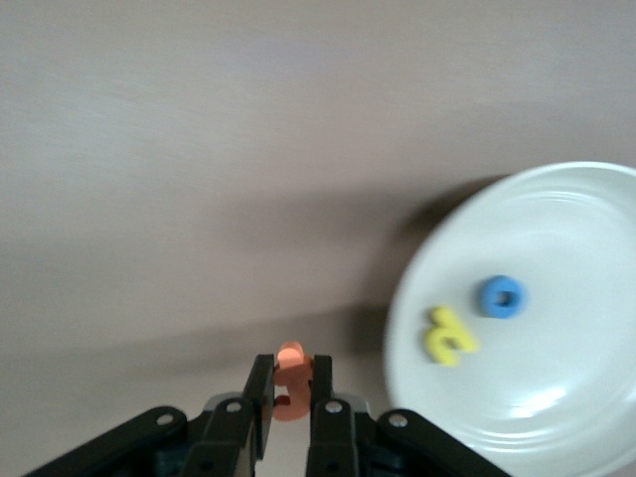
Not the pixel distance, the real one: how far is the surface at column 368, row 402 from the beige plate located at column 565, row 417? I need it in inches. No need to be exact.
About 5 in.
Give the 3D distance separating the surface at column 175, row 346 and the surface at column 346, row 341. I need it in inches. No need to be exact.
About 4 in.
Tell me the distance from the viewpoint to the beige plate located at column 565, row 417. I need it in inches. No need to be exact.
About 10 in.
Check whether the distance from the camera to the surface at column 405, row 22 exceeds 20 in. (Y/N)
N.
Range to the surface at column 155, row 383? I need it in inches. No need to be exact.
About 9 in.
